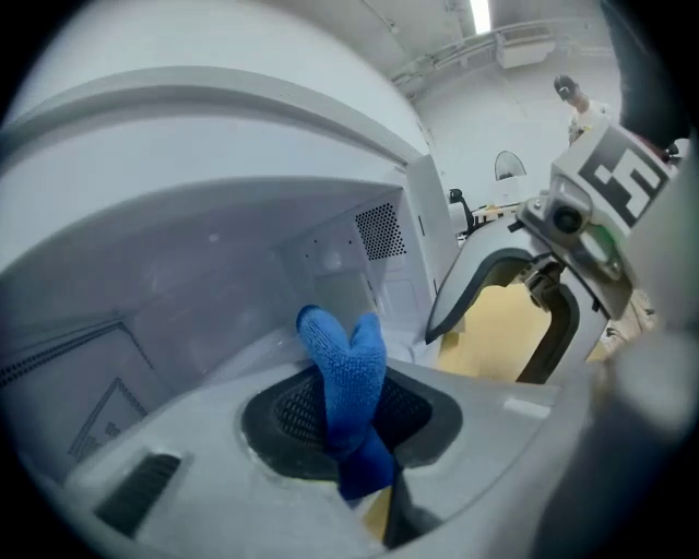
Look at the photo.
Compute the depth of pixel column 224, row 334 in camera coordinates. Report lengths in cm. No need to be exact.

24

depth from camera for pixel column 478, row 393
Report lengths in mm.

49

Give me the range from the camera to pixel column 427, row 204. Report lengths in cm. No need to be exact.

17

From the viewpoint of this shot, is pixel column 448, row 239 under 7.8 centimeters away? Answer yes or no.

No

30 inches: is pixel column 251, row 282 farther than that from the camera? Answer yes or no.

No

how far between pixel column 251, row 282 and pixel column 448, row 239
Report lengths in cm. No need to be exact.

32

